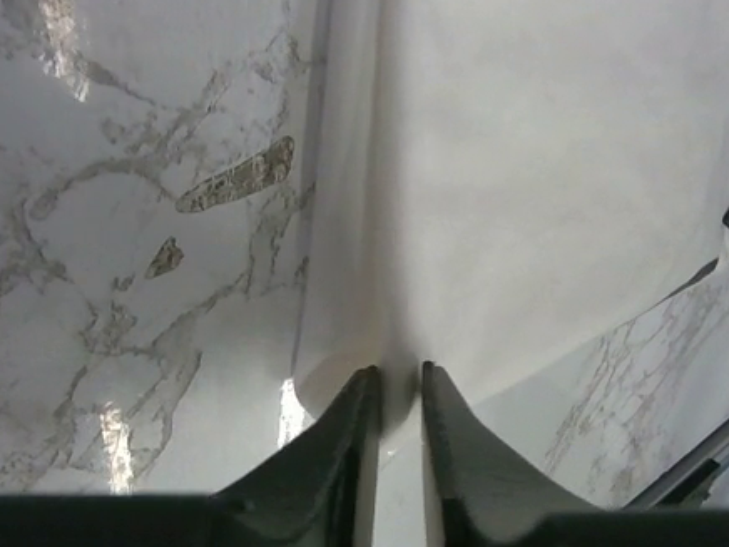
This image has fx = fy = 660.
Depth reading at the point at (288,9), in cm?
12
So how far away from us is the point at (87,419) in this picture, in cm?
13
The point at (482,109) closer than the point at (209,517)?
No.
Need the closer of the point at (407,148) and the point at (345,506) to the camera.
point at (345,506)
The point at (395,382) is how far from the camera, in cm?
16
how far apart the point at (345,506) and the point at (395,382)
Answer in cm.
7
